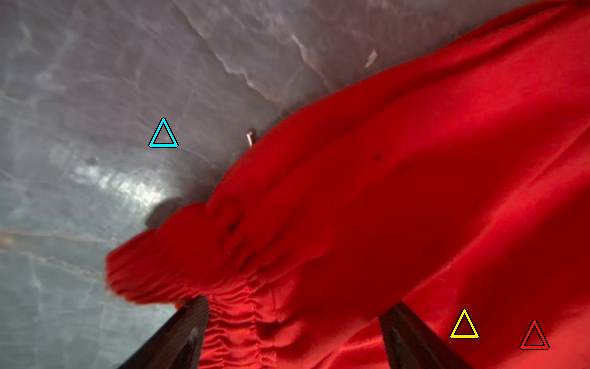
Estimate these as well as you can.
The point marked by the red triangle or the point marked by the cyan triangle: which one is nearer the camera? the point marked by the cyan triangle
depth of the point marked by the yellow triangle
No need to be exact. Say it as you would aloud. one hundred nineteen millimetres
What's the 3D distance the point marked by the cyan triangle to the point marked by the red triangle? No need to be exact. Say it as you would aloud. one hundred ninety-three millimetres
